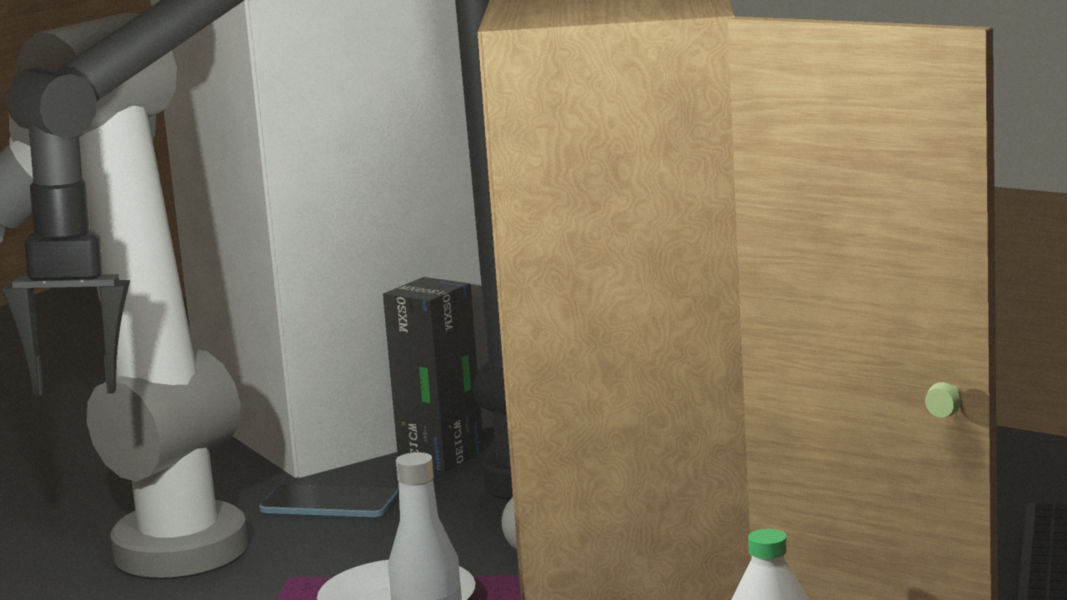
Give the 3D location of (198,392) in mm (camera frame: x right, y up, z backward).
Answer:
(-337, -93, -2194)

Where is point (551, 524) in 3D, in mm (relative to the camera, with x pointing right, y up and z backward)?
(15, -194, -1887)

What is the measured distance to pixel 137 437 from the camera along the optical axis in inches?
85.32

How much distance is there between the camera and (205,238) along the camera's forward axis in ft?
8.352

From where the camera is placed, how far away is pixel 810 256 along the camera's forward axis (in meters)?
1.761

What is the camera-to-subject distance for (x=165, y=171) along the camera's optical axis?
543.9 centimetres

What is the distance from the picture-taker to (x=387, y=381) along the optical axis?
248.5cm

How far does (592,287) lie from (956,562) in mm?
373

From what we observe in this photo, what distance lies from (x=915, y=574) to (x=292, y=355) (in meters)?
0.871

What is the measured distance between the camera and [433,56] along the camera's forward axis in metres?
2.427

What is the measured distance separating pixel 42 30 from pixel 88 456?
270.2 centimetres

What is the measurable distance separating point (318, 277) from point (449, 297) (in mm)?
147

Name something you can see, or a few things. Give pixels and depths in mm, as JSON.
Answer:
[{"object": "box", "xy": [433, 370], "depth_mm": 2406}, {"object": "bottle", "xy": [421, 538], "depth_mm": 1822}]

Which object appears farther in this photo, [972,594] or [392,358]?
[392,358]

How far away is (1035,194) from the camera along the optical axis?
6.516 metres

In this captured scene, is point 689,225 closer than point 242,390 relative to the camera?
Yes

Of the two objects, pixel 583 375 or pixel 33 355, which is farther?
pixel 33 355

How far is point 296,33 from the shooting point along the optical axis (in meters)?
2.336
